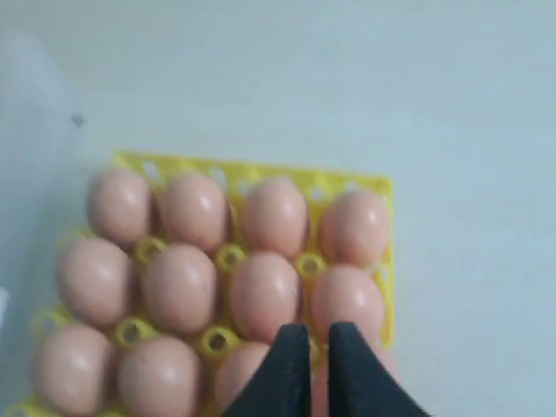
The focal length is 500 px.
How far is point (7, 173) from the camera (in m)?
0.298
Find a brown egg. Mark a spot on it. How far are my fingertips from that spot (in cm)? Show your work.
Where the fingertips would meet: at (318, 361), depth ≈ 12.0 cm
Brown egg: at (97, 276), depth ≈ 26.6 cm
Forward = object depth - fingertip depth = 26.6 - 12.0 = 14.6 cm
Right of the fingertips ≈ -11.6 cm
Down from the fingertips ≈ -0.5 cm
Straight-line distance = sqrt(forward^2 + right^2 + down^2) = sqrt(14.6^2 + (-11.6)^2 + (-0.5)^2) = 18.7 cm
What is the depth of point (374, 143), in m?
0.388
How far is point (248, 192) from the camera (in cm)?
29.4
